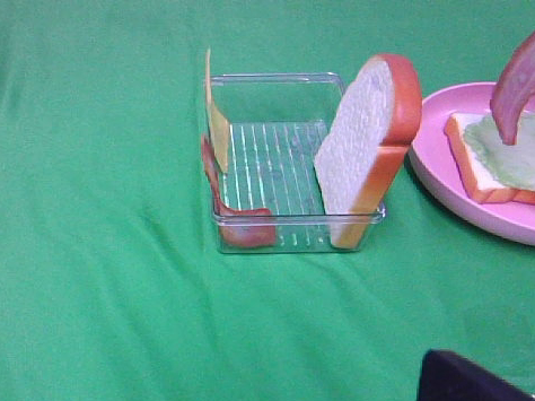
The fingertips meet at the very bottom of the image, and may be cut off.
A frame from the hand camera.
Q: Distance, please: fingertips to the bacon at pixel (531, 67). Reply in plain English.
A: I'd put it at 45 cm.
